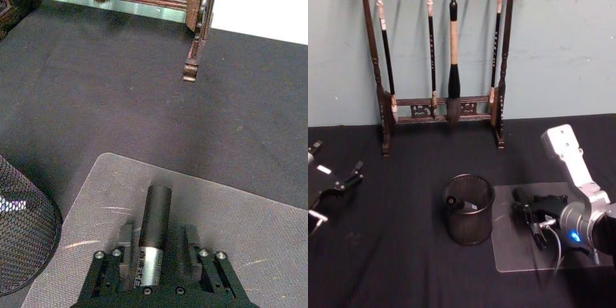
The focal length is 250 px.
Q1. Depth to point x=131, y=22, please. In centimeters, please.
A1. 33 cm from the camera.

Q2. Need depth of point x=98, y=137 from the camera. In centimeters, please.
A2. Maybe 24 cm.

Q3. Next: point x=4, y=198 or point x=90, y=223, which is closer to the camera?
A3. Point x=4, y=198 is nearer.

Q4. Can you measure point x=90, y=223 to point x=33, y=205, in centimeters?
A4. About 5 cm.

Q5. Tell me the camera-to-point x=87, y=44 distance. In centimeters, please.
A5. The camera is 31 cm from point x=87, y=44.

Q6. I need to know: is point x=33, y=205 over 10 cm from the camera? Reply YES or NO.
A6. YES

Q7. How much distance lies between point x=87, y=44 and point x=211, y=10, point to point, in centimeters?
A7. I get 15 cm.

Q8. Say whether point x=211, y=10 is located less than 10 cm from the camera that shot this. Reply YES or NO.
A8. NO

